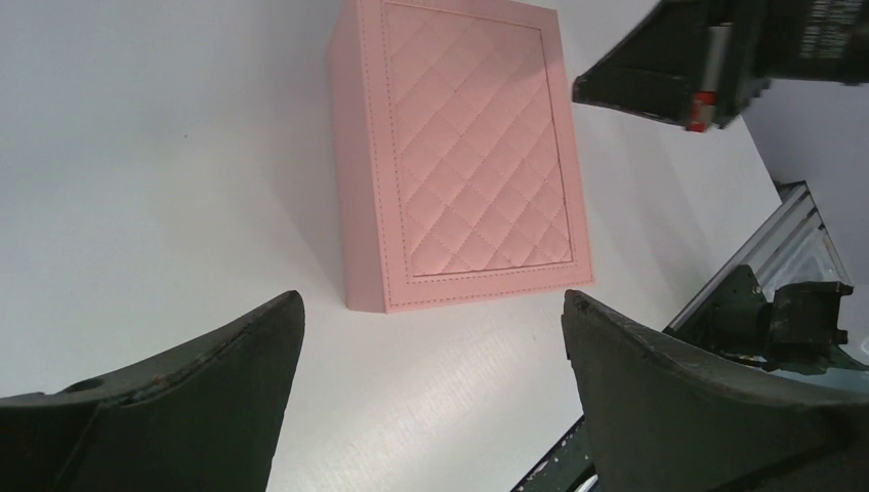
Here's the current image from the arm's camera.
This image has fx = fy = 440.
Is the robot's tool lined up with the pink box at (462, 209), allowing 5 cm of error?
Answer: No
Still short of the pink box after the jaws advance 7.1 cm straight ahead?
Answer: Yes
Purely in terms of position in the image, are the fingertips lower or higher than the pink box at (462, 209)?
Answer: Lower
